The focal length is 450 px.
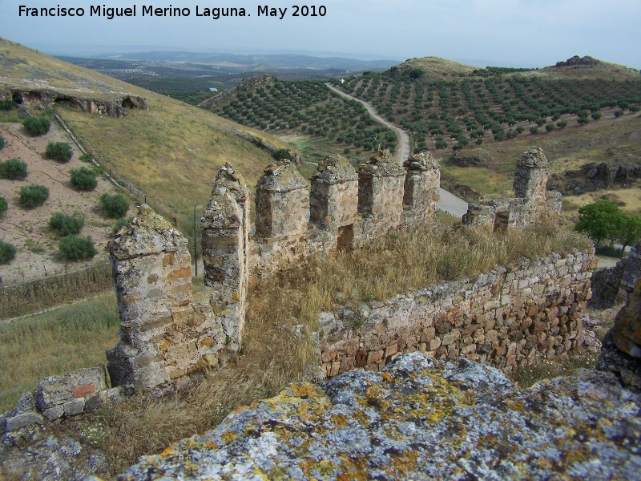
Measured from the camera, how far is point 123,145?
94.6 feet

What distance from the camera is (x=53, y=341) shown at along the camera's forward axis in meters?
9.13

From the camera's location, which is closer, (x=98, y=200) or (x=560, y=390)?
(x=560, y=390)

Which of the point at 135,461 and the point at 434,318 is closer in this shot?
the point at 135,461

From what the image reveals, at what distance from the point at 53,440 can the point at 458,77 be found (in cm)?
7469

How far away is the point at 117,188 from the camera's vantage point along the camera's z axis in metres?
24.1

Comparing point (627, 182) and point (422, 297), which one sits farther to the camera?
point (627, 182)

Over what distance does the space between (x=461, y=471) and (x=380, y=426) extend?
50 cm

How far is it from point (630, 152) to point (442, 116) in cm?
2306

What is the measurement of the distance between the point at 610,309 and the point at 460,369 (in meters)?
10.2

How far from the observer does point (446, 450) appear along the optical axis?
219cm

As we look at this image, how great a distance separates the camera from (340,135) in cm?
4841

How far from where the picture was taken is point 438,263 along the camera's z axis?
6.32 m

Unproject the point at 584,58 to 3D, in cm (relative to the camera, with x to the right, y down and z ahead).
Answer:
(4224, -2916, 7200)

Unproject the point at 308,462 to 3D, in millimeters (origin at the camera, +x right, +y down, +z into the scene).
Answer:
(-60, 1070, 2166)

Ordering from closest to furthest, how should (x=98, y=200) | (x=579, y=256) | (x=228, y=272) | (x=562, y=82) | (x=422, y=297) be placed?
(x=228, y=272) < (x=422, y=297) < (x=579, y=256) < (x=98, y=200) < (x=562, y=82)

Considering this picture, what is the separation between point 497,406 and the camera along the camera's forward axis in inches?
97.1

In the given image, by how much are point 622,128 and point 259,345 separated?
44.8 m

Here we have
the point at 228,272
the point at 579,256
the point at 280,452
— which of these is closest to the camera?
the point at 280,452

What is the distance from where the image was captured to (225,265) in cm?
451

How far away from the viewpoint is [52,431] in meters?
3.60

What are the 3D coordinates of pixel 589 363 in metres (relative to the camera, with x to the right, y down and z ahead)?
(3.72, 1.70, 6.23)

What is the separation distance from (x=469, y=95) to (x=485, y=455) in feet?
202
